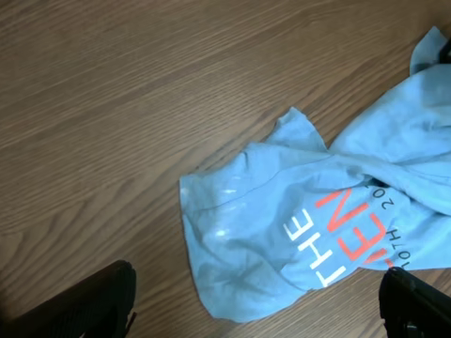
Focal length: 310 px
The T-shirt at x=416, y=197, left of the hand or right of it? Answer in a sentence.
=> I'd say right.
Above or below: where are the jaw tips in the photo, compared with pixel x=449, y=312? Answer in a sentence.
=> The jaw tips appear above pixel x=449, y=312 in the photo.
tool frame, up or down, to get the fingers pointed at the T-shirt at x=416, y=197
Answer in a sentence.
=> Move the gripper down.
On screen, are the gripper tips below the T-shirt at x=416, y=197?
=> Yes.
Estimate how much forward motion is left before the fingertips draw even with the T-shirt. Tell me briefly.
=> 25.8 centimeters or so.
